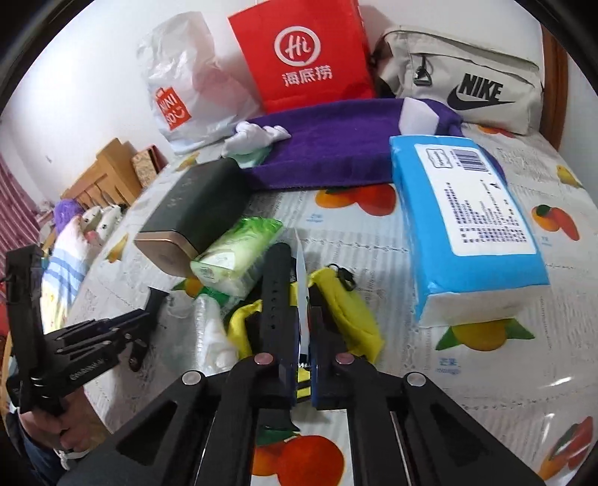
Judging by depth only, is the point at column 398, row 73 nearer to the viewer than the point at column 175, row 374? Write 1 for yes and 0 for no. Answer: 0
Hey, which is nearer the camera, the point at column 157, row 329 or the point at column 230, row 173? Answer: point at column 157, row 329
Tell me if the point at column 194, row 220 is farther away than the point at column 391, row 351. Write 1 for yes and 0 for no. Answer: 1
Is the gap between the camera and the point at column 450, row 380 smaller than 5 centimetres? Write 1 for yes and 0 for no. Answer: 0
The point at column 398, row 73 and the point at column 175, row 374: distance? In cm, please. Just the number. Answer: 52.7
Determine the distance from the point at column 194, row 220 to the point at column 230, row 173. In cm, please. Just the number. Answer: 6.9
